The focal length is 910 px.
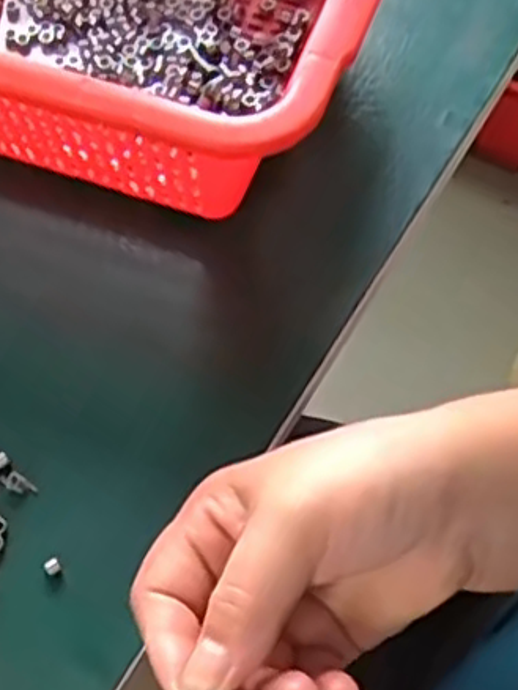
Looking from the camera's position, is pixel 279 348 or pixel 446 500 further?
pixel 279 348

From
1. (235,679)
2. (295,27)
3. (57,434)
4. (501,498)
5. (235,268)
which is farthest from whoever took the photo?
(295,27)

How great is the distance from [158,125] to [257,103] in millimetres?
128

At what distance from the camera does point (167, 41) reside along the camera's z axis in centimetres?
46.2

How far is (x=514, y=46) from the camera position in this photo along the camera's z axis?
1.608 feet

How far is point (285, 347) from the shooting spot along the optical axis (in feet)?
1.271

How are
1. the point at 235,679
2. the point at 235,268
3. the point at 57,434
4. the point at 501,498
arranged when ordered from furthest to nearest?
the point at 235,268
the point at 57,434
the point at 501,498
the point at 235,679

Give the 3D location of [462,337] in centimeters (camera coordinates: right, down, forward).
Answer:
(28.2, -0.7, 134.5)

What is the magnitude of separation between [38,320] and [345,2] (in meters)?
0.176

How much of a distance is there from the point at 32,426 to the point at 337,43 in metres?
0.188

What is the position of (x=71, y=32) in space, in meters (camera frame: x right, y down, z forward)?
(-0.096, -0.160, 0.468)

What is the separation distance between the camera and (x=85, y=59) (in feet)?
1.506

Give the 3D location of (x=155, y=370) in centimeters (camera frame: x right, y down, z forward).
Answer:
(-4.4, 1.1, 38.1)

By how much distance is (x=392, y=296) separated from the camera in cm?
131.4

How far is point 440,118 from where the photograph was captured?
18.28 inches

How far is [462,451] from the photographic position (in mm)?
298

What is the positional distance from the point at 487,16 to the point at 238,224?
0.180 m

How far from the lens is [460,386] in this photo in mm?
1338

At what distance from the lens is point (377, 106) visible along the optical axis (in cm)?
46.8

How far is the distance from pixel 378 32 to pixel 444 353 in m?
0.878

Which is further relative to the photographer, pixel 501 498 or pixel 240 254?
pixel 240 254

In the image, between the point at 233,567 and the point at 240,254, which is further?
the point at 240,254

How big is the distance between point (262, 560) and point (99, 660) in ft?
0.301
